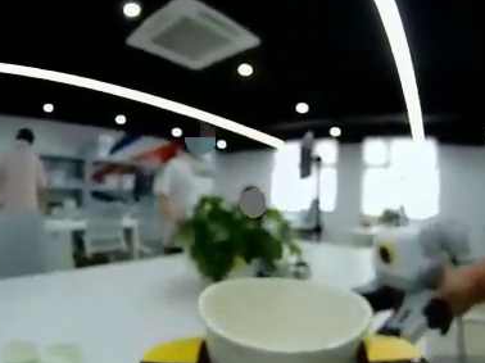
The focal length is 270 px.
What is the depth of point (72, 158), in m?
3.955
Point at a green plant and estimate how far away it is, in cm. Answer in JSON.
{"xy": [218, 236], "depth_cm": 71.0}
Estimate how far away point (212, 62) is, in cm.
241.0
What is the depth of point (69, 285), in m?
0.717
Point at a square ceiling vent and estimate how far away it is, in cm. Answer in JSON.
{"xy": [187, 33], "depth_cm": 186.9}
